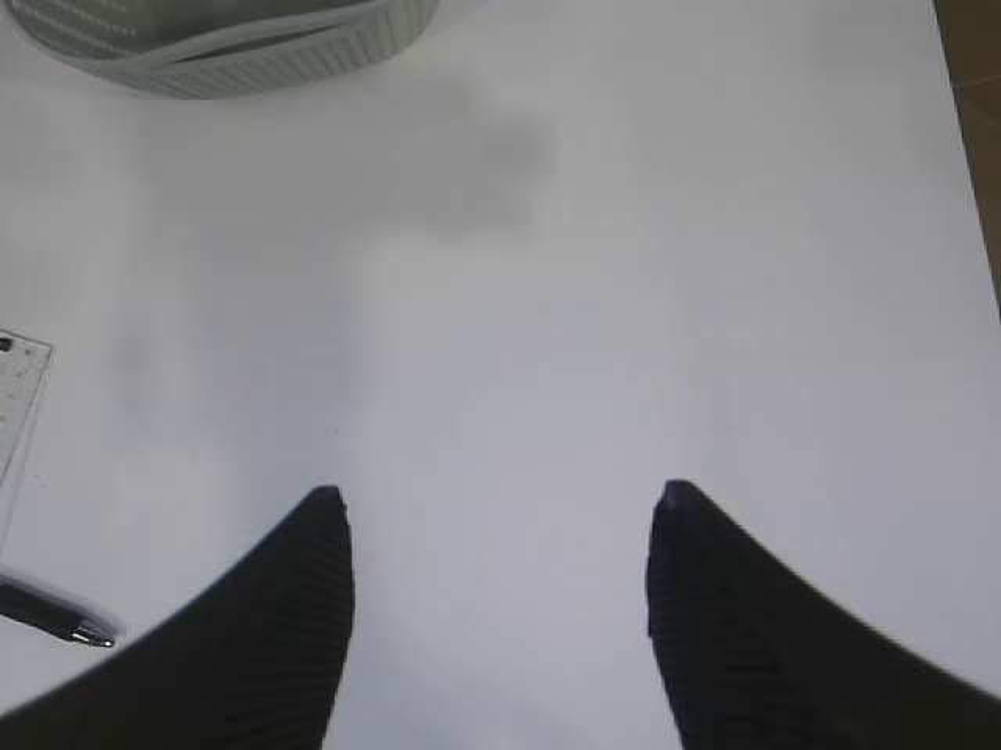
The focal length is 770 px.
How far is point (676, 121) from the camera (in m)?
0.332
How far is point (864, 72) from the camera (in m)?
0.332
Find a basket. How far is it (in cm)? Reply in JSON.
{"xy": [235, 38], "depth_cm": 23.3}
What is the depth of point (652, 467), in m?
0.339
